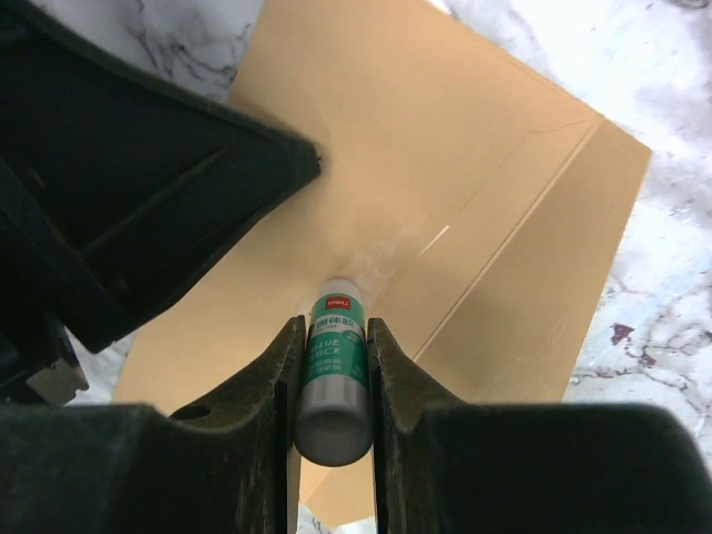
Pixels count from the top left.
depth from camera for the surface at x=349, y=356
In this image, the depth of the surface at x=349, y=356 is roughly 12.1 cm.

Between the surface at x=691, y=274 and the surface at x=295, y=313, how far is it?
From the surface at x=295, y=313 to the surface at x=691, y=274 it is 14.9 cm.

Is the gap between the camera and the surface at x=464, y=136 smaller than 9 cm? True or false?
False

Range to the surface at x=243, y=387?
The surface at x=243, y=387 lies at roughly 8.7 cm from the camera.

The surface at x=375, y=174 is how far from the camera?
The surface at x=375, y=174 appears at a camera distance of 15.4 cm.

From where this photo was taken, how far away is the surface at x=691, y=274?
Measured from the camera, the surface at x=691, y=274 is 15.4 cm away.

